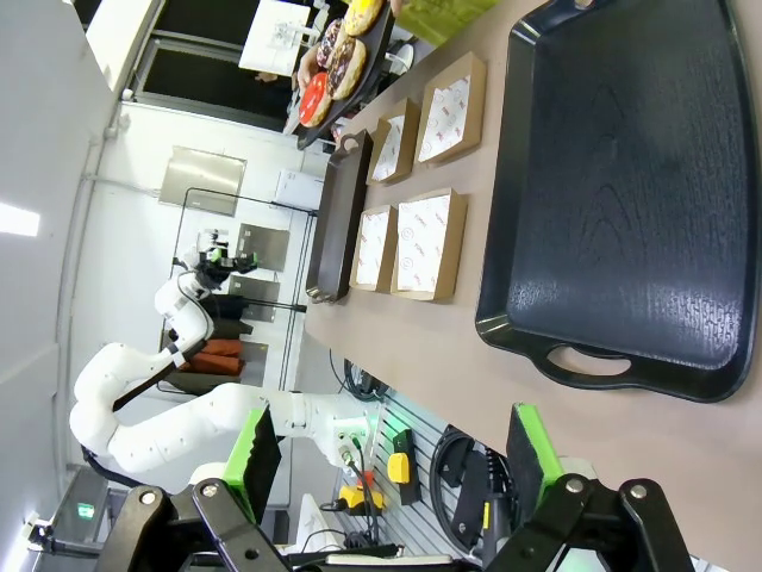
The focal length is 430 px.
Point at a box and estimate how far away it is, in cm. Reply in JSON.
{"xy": [448, 237], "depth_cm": 53.6}
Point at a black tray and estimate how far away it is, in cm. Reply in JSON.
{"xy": [623, 237], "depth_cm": 31.2}
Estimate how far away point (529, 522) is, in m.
0.080
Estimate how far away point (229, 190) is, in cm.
383.5
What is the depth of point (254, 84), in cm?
382.0
